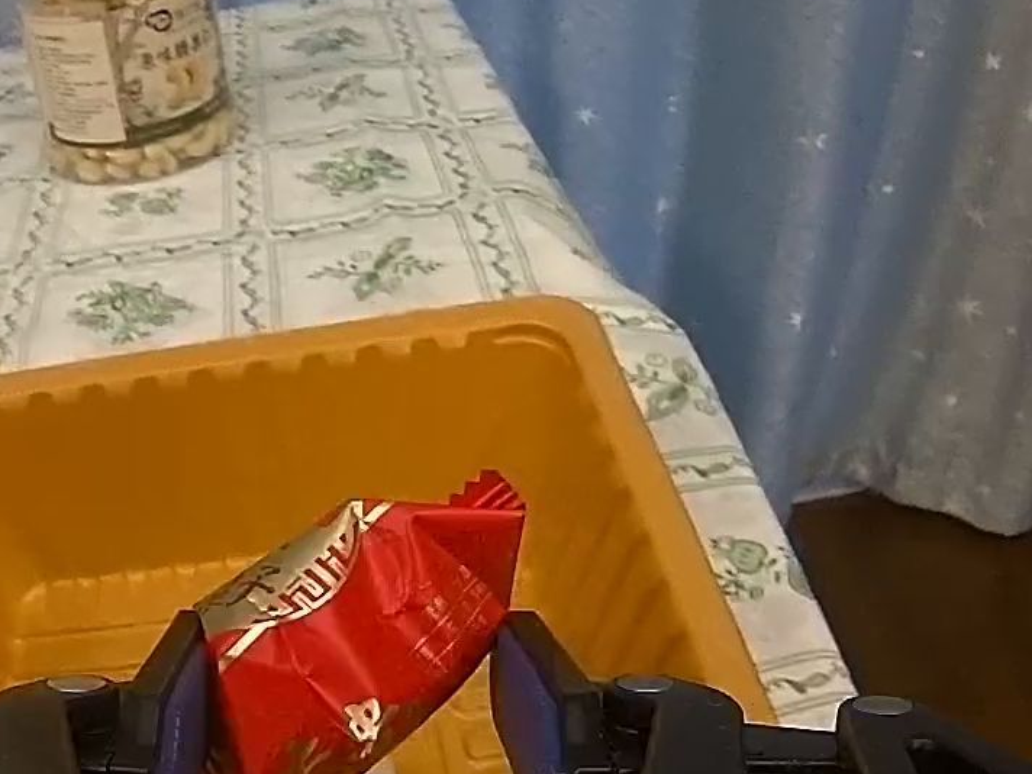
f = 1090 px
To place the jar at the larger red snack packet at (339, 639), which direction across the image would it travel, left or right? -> right
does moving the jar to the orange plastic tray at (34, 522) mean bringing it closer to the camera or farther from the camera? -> closer
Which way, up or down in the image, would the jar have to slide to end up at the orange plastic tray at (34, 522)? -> down
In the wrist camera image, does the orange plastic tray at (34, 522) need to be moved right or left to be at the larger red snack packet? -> right
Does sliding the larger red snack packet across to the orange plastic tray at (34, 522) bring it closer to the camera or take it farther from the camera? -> farther
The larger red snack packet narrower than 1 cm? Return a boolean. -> false
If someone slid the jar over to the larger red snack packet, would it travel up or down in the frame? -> down
